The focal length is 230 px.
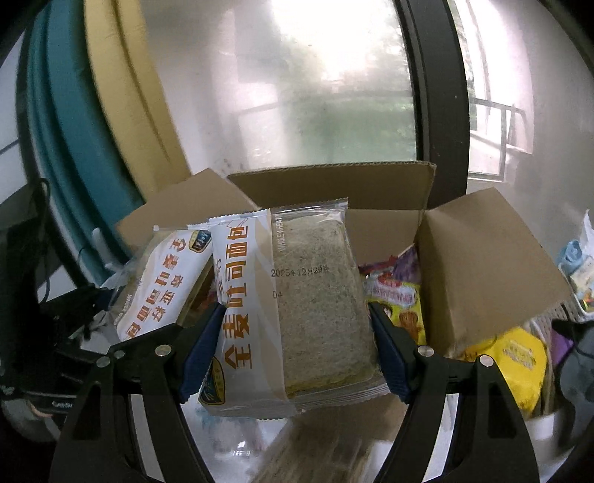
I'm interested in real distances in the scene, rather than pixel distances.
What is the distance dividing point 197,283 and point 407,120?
35.2 centimetres

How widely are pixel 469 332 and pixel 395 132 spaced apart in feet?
0.987

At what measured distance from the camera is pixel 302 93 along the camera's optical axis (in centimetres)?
30.2

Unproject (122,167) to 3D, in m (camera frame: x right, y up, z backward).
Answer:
(-0.288, 0.126, -0.288)

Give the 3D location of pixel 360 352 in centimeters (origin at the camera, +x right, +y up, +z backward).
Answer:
(2.7, -4.5, -8.4)

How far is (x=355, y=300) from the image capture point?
0.099 meters

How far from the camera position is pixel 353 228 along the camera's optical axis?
1.134 ft

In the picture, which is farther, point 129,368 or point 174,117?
point 174,117

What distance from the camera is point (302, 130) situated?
33.8 cm

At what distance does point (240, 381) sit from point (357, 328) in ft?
0.179

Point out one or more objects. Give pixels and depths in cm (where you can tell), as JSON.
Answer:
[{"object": "open cardboard box", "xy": [334, 189], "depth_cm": 28.8}, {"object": "yellow packet", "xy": [516, 356]}]

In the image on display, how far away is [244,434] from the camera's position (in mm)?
187

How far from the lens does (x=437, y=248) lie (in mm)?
215

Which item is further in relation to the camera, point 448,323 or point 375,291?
point 375,291

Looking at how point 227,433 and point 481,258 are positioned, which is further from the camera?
point 227,433

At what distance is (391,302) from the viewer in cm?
20.7

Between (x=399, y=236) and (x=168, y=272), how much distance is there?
0.311 metres

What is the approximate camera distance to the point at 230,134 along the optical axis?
1.217ft
